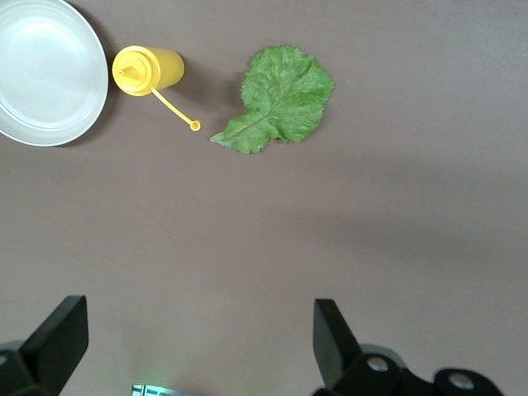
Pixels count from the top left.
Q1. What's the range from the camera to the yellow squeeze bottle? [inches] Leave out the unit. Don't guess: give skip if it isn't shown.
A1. 14.3

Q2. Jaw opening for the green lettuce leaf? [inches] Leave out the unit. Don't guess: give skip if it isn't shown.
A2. 4.3

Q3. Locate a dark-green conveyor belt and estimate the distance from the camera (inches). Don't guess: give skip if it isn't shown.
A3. skip

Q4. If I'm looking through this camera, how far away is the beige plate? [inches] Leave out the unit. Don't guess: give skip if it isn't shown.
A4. 20.2

